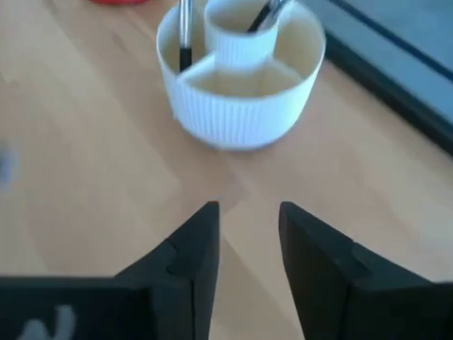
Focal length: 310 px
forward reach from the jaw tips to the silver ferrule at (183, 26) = 0.231 metres
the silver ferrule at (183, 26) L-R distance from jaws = left: 0.052 metres
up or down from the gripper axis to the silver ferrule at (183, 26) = up
